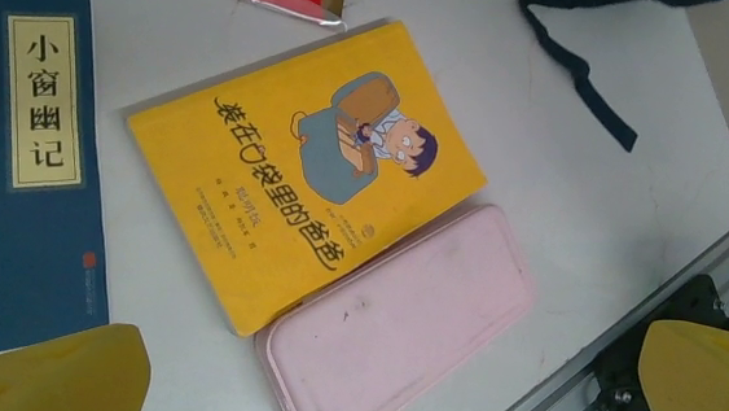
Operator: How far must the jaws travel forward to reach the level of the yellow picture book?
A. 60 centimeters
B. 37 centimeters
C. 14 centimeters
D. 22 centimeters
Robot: D
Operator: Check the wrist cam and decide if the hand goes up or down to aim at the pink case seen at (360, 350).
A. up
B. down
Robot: B
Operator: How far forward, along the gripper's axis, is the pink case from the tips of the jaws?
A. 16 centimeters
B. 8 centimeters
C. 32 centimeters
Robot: A
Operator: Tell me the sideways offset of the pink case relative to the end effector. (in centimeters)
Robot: Left 2 centimeters
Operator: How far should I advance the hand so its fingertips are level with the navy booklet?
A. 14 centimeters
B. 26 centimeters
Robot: A
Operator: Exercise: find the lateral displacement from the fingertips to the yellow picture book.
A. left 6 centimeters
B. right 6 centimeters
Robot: A
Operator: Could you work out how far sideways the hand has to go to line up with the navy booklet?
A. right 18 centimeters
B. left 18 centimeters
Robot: B
